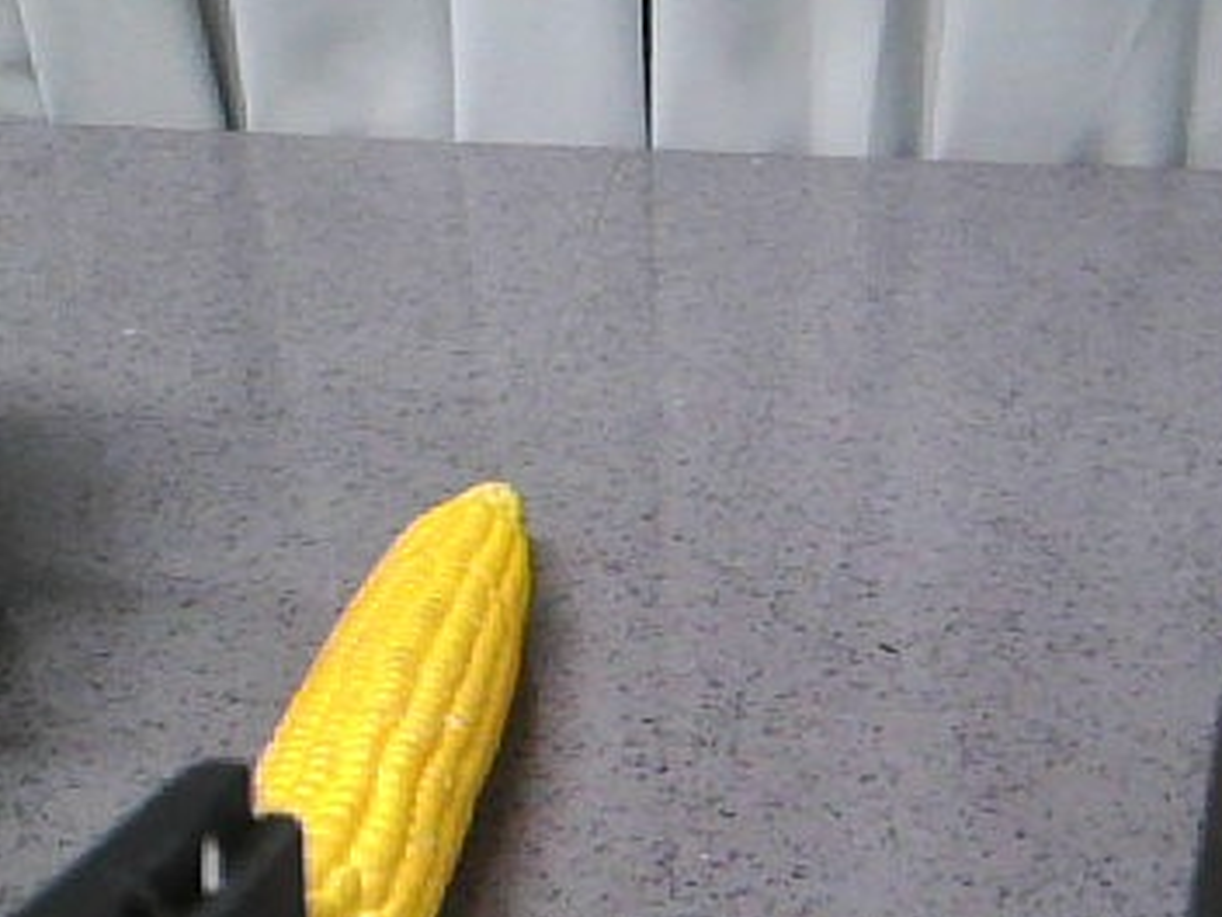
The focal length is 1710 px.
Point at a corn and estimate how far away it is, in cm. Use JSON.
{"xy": [383, 745], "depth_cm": 36.5}
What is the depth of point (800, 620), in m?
0.481
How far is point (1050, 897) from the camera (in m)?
0.392
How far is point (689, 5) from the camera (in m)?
0.753
